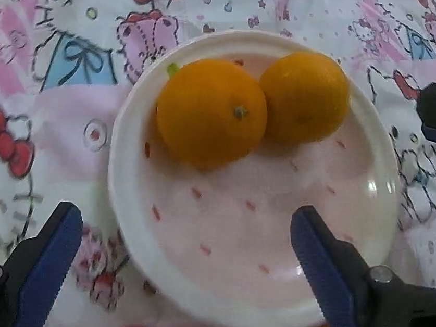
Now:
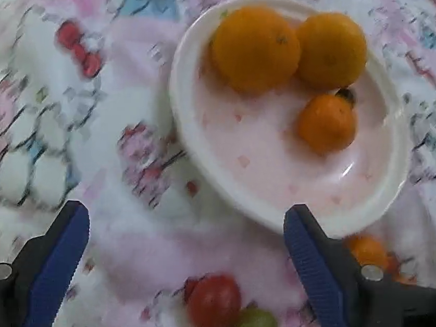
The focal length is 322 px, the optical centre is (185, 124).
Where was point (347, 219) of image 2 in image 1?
hidden
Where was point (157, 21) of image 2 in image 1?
[91, 88]
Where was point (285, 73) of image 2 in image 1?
[249, 142]
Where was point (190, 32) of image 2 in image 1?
[130, 102]
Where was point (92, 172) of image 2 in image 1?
hidden
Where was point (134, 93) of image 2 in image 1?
[71, 188]
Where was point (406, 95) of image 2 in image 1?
[394, 129]
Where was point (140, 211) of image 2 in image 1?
[100, 314]
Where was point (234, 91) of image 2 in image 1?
[190, 165]
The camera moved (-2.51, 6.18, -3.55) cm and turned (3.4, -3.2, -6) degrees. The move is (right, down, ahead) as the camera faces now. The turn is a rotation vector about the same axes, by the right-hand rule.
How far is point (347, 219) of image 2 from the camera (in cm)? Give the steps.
In image 1: hidden, so can't triangulate
Depth by eye ≈ 18.5 cm
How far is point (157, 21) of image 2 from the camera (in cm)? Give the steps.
In image 1: (91, 88)
Lens distortion: too large to triangulate
Depth by eye ≈ 23.5 cm
